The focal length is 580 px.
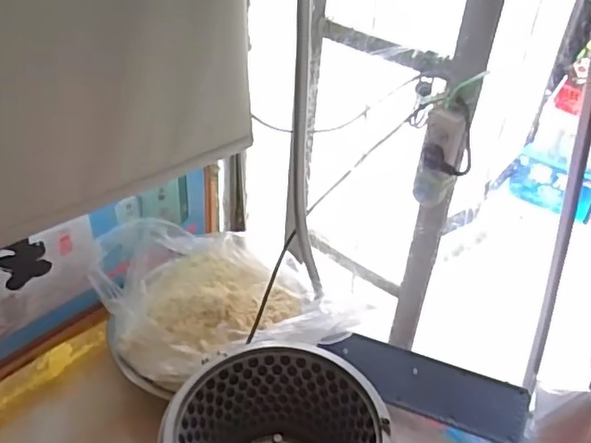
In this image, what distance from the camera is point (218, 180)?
51.01 inches

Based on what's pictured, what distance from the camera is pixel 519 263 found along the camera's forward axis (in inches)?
91.75

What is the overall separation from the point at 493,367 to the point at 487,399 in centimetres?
140.9

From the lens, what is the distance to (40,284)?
103.6 centimetres

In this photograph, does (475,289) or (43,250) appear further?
(475,289)

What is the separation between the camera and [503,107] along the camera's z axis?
2.251 meters

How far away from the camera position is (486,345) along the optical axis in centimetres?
242.1

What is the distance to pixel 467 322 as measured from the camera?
8.113 feet

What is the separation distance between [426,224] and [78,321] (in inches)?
27.73

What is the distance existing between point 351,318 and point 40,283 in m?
0.557

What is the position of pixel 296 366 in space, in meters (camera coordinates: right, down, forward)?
(0.001, 0.171, 0.683)

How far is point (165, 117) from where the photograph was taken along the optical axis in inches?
38.45

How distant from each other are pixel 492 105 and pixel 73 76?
69.75 inches

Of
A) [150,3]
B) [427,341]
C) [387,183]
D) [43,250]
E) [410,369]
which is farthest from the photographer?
[427,341]

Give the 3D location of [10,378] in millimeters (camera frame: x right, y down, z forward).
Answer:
(-530, 293, 1081)

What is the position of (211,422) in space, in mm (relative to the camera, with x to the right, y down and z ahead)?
(-93, 223, 643)

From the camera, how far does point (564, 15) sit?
2.085m

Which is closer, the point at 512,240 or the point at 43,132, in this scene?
the point at 43,132

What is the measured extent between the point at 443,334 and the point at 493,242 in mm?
451

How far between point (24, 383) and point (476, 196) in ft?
6.007

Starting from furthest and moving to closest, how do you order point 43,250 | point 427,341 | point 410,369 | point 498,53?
point 427,341
point 498,53
point 410,369
point 43,250

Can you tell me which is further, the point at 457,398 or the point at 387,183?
the point at 387,183

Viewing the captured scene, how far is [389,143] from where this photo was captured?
5.115 feet
